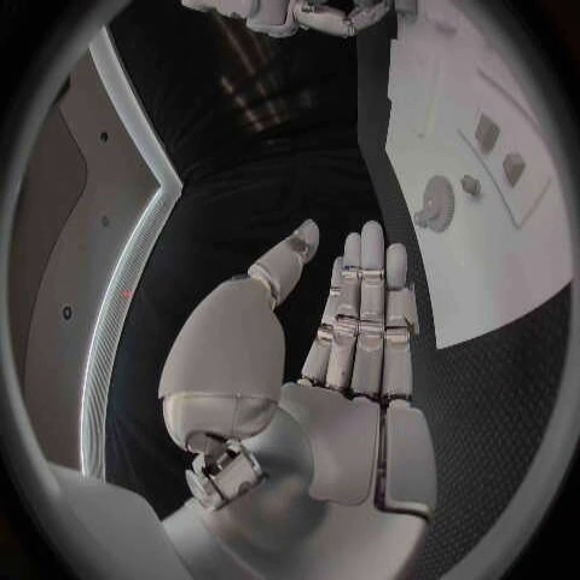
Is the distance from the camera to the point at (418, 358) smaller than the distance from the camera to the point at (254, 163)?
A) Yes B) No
A) Yes

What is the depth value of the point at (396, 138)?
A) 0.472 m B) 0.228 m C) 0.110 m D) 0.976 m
B) 0.228 m

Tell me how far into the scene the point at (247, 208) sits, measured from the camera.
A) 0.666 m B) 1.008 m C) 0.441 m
B) 1.008 m

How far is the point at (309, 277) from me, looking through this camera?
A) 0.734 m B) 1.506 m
A) 0.734 m

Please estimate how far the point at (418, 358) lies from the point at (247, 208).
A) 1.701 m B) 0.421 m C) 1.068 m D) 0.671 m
C) 1.068 m

